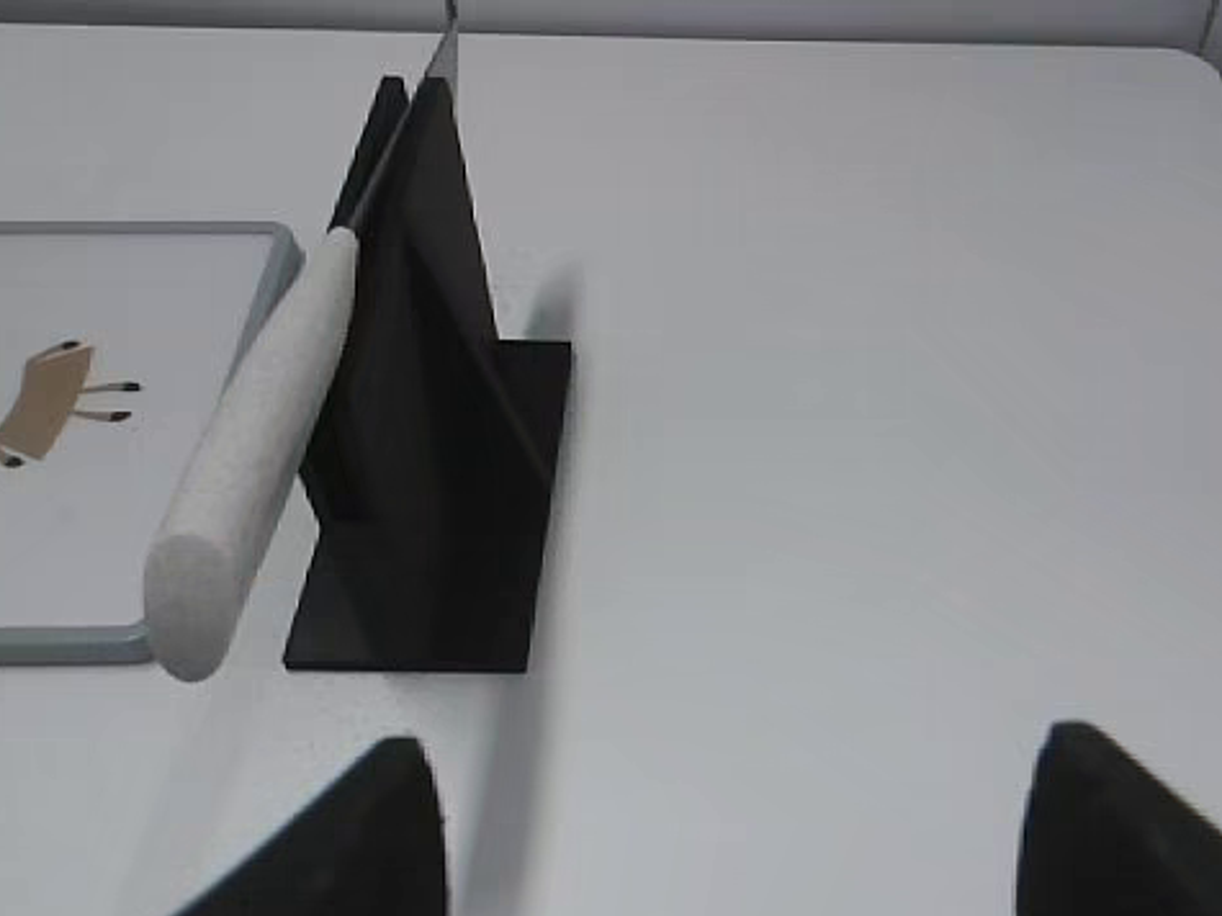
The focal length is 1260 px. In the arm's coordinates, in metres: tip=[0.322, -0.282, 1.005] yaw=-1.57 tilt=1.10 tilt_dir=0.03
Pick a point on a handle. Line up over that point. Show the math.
Handle: pixel (222, 515)
Going straight down, the gripper lands: below the image
Offset right in the image: about -0.106 m
Offset up in the image: about 0.115 m
Image right, in the arm's axes = (cos(yaw), sin(yaw)) = (cos(-1.57), sin(-1.57)) = (0.001, -1.000)
Image up, in the arm's axes = (-sin(yaw), cos(yaw)) = (1.000, 0.001)
Move = offset right * image right + offset up * image up = -0.106 * (0.001, -1.000) + 0.115 * (1.000, 0.001) = (0.115, 0.106) m
Target = tip + move = (0.322, -0.282) + (0.115, 0.106) = (0.437, -0.176) m
Length of the move = sqrt(0.115^2 + 0.106^2) = 0.156 m
Lined up before moving (within 0.02 m)? 0.156 >= 0.02, so no
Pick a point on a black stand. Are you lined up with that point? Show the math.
Black stand: pixel (428, 469)
Going straight down, the gripper lands: below the image
Offset right in the image: about -0.102 m
Offset up in the image: about 0.218 m
Image right, in the arm's axes = (cos(yaw), sin(yaw)) = (cos(-1.57), sin(-1.57)) = (0.001, -1.000)
Image up, in the arm's axes = (-sin(yaw), cos(yaw)) = (1.000, 0.001)
Move = offset right * image right + offset up * image up = -0.102 * (0.001, -1.000) + 0.218 * (1.000, 0.001) = (0.218, 0.102) m
Target = tip + move = (0.322, -0.282) + (0.218, 0.102) = (0.540, -0.180) m
Length of the move = sqrt(0.218^2 + 0.102^2) = 0.241 m
Lined up (within 0.02 m)? 0.241 >= 0.02, so no
